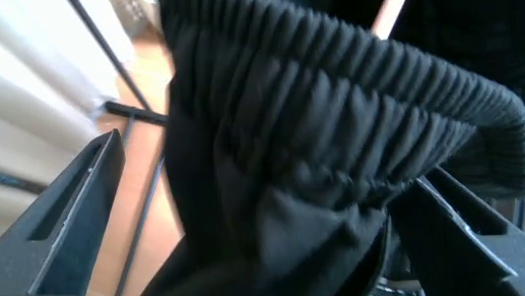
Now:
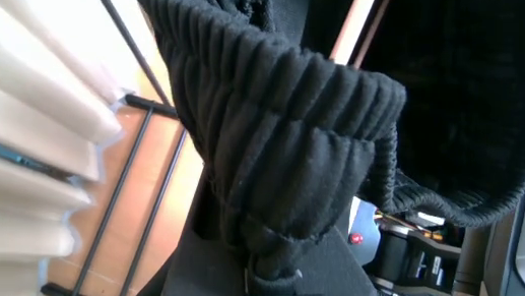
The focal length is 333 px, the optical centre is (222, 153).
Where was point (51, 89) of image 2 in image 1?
[26, 102]
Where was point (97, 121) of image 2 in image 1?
[77, 131]
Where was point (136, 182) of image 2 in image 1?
[121, 192]
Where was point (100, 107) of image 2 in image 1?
[78, 116]
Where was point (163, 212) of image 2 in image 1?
[151, 221]
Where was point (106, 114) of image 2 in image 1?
[85, 123]
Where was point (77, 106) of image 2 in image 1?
[55, 118]
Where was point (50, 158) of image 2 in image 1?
[29, 174]
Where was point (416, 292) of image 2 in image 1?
[409, 287]
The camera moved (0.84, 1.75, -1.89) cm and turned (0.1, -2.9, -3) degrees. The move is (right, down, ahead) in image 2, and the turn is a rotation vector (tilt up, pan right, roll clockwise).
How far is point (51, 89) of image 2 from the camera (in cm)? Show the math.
In image 1: (26, 102)
Lens distortion: small
Without the rotation = (26, 102) rotated by (-0.1, 2.9, 3) degrees = (51, 95)
Shift in y = 95 - 89 = 6 px, too small to triangulate
Depth ≈ 87.3 cm
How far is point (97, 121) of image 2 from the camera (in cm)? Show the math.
In image 1: (77, 131)
Lens distortion: small
Without the rotation = (77, 131) rotated by (-0.1, 2.9, 3) degrees = (98, 125)
Shift in y = 125 - 121 = 4 px, too small to triangulate
Depth ≈ 114.1 cm
